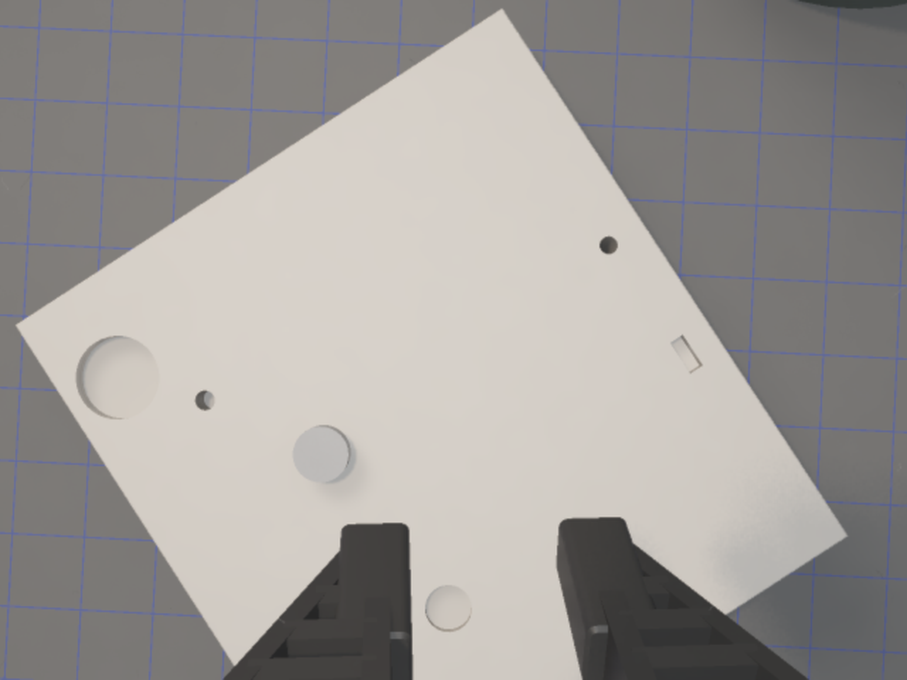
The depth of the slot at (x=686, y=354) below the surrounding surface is 0.5 cm.
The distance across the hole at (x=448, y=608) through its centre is 1.5 cm.
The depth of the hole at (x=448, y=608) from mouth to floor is 0.3 cm.
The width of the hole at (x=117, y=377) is 2.7 cm.
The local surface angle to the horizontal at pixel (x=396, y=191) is 0°.
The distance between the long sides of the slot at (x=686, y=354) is 0.5 cm.
